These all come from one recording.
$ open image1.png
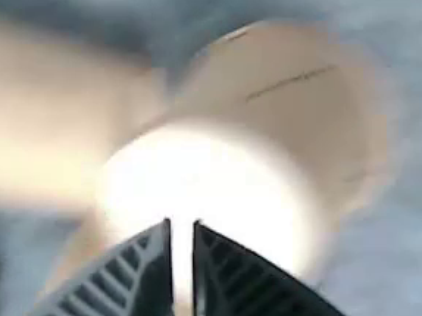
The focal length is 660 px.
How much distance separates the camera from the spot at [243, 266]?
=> 4.6 inches
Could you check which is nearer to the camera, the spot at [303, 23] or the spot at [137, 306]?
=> the spot at [137, 306]
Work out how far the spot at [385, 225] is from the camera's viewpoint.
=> 9.4 inches
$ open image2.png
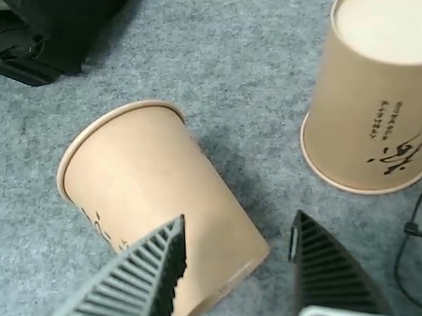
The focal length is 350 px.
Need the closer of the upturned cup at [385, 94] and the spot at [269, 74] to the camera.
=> the upturned cup at [385, 94]
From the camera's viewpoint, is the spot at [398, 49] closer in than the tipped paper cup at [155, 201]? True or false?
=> true
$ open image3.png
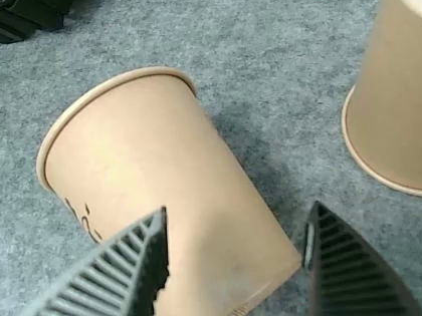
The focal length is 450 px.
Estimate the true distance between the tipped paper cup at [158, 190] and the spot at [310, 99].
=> 4.4 inches
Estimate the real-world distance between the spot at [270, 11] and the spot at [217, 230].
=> 6.4 inches
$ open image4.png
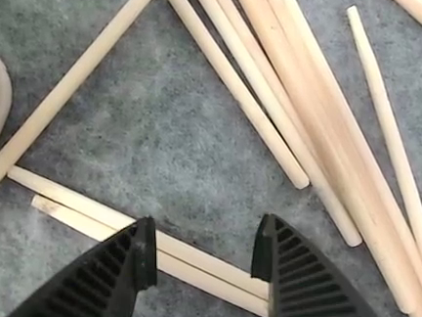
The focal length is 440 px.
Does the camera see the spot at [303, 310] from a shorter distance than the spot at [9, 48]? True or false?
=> true
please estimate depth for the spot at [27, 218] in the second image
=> 9.3 inches
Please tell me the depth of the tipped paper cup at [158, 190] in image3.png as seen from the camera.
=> 6.1 inches
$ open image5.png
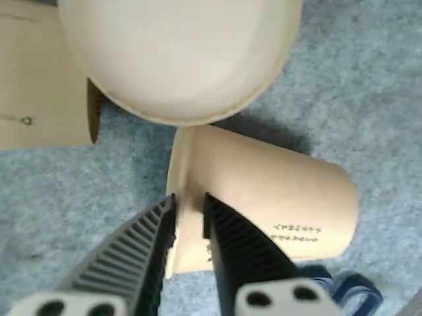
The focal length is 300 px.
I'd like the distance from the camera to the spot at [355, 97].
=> 6.8 inches
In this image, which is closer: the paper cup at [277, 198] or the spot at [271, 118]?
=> the paper cup at [277, 198]
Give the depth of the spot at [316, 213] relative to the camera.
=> 6.1 inches
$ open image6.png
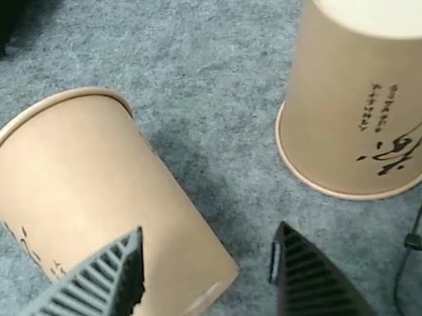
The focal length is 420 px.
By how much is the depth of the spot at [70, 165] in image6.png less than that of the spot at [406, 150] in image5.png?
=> 1.6 inches
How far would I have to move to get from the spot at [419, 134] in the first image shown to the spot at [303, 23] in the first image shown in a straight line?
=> 2.2 inches
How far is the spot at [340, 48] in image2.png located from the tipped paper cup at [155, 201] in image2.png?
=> 3.8 inches
